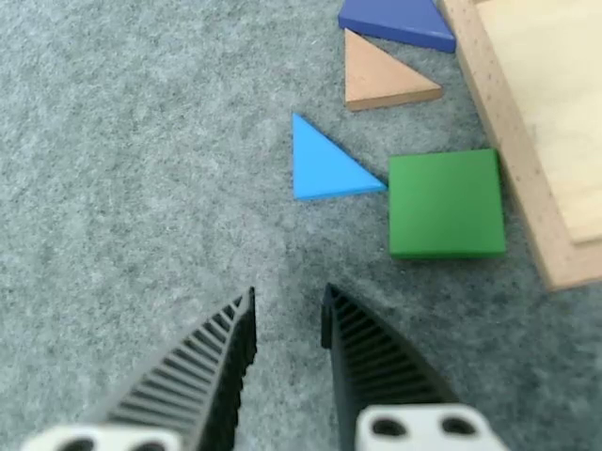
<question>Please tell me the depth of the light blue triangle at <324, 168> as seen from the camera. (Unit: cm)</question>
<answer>14.4 cm</answer>
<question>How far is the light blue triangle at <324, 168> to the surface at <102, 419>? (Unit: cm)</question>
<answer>9.6 cm</answer>
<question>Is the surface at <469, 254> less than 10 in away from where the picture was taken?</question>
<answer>yep</answer>
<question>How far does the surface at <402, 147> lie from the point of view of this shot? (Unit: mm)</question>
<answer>142 mm</answer>
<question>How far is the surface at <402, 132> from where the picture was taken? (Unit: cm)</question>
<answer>14.3 cm</answer>
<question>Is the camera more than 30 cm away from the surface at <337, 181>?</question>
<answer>nope</answer>
